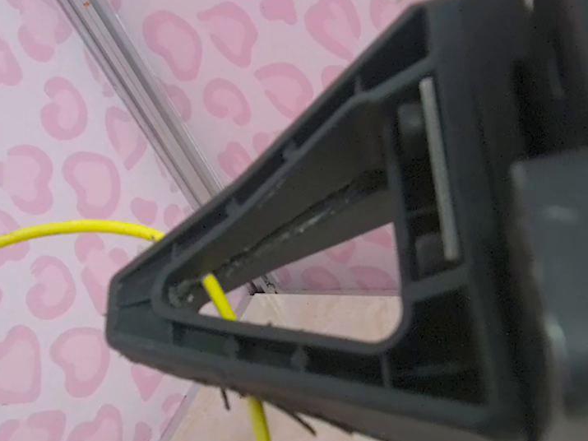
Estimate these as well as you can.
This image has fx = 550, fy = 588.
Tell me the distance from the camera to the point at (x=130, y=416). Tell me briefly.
62.5 centimeters, roughly.
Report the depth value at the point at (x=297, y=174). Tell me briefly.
Estimated at 10.1 centimeters.
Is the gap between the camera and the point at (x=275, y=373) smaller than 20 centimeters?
yes
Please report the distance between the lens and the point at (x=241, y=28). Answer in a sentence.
It's about 57.5 centimeters away.
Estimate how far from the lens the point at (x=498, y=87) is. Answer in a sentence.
It's 8.2 centimeters away.
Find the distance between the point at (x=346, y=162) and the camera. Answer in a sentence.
Its depth is about 10.3 centimeters.
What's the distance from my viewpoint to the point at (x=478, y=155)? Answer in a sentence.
It's roughly 7.8 centimeters from the lens.
